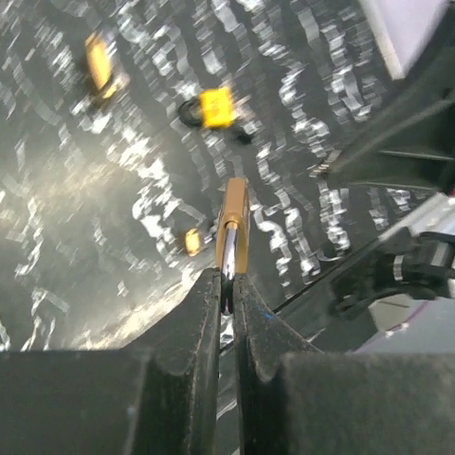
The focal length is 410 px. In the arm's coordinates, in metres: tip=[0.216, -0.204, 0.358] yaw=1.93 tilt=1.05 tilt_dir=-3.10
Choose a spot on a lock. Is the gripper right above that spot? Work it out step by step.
Lock: at (233, 221)
Going straight down, the gripper lands at: (78, 272)
Gap right in the picture ≈ 0.001 m
Gap up in the picture ≈ 0.021 m
Picture right, in the arm's axes = (cos(yaw), sin(yaw)) = (cos(1.93), sin(1.93)) = (-0.352, 0.936)
Picture up, in the arm's axes = (-sin(yaw), cos(yaw)) = (-0.936, -0.352)
Move = gap right × picture right + gap up × picture up = 0.001 × (-0.352, 0.936) + 0.021 × (-0.936, -0.352) = (-0.020, -0.006) m
Target = tip + move = (0.216, -0.204) + (-0.020, -0.006) = (0.196, -0.210) m
Distance to move = √((-0.020)² + (-0.006)²) = 0.021 m
Lined up (within 0.02 m)? 0.021 ≥ 0.02, so no
